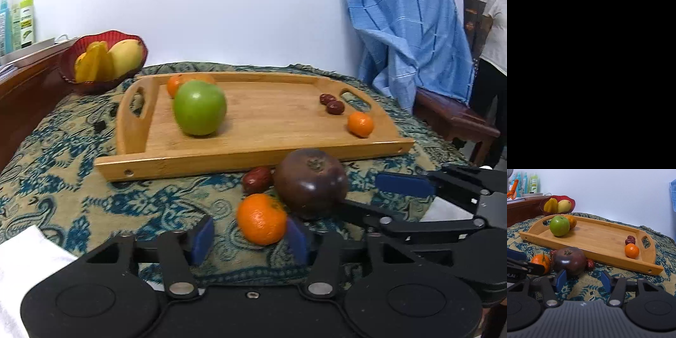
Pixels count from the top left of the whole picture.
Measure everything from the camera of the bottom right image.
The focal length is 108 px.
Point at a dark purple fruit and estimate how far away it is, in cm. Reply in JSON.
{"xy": [569, 260], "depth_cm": 18.2}
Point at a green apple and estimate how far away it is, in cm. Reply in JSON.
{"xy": [559, 225], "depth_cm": 28.6}
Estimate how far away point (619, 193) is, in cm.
65.7
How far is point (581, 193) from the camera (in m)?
0.752
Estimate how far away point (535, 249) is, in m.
0.262
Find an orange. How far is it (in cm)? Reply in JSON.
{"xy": [572, 220], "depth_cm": 33.9}
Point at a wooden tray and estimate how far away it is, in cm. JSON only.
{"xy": [599, 260], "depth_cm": 22.8}
